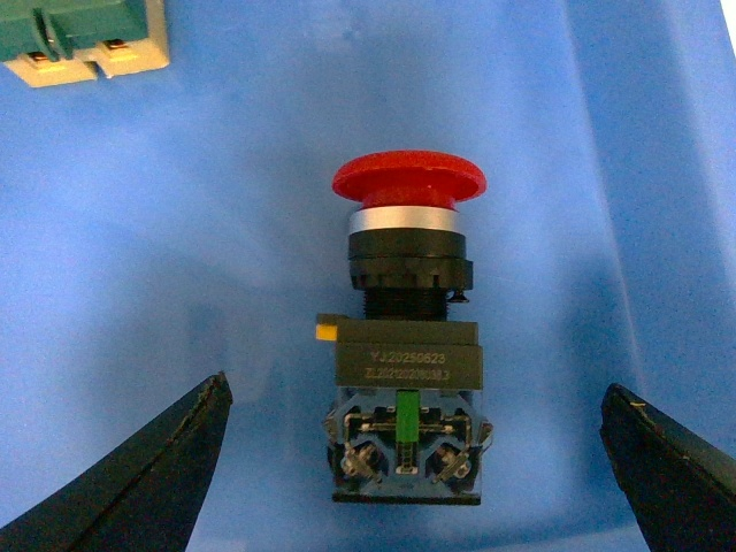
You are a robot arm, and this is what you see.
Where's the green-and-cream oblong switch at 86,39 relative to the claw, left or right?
left
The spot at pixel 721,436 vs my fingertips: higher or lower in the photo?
lower
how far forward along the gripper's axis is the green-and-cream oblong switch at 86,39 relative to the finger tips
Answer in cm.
6.3 cm
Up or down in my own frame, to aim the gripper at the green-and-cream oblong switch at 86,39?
up
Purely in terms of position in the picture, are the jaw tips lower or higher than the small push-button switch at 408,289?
lower
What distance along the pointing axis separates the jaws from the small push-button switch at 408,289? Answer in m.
0.011 m
